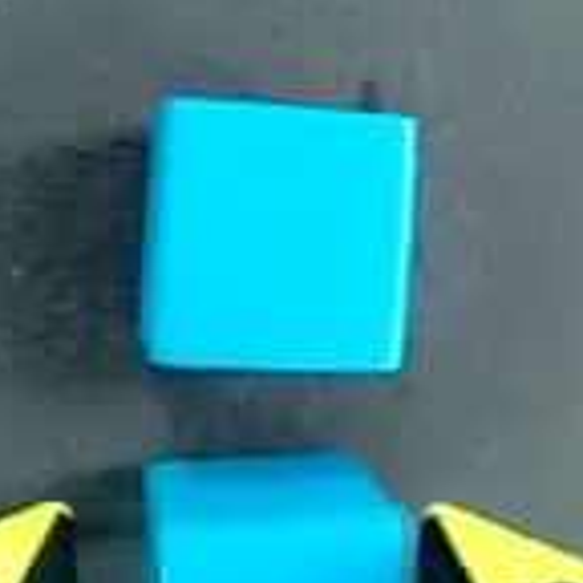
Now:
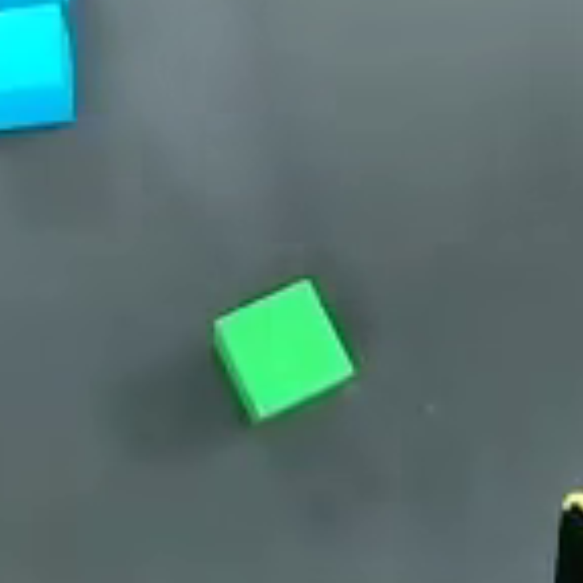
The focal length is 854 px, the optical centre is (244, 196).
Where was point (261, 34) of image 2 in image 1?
out of view
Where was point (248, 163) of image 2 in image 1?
out of view
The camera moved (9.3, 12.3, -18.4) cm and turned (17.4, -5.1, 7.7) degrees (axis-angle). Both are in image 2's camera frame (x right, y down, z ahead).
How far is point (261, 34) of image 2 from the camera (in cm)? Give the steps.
Match in image 1: out of view, so can't triangulate
Depth ≈ 29.8 cm
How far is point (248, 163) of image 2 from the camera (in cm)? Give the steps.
Match in image 1: out of view, so can't triangulate
Depth ≈ 28.1 cm
